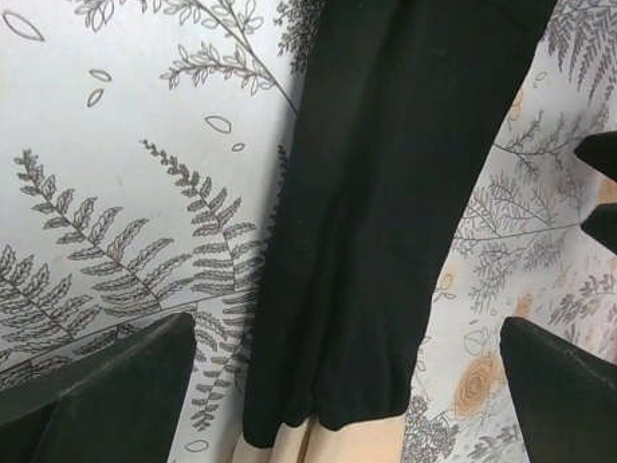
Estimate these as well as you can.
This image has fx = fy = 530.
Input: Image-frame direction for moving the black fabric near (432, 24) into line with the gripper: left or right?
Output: left
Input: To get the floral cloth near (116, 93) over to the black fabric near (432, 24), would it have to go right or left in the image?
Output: right
